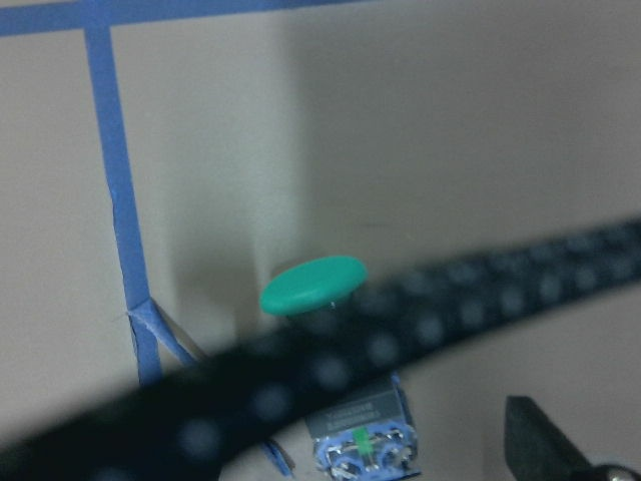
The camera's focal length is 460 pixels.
depth of pixel (x=81, y=190)
Answer: 178 millimetres from the camera.
depth of pixel (x=43, y=339)
Answer: 188 millimetres from the camera.
depth of pixel (x=487, y=120)
Answer: 172 millimetres from the camera.
depth of pixel (x=508, y=17)
Answer: 166 millimetres from the camera.
depth of pixel (x=242, y=205)
Answer: 179 millimetres from the camera.
depth of pixel (x=400, y=175)
Answer: 176 millimetres from the camera.
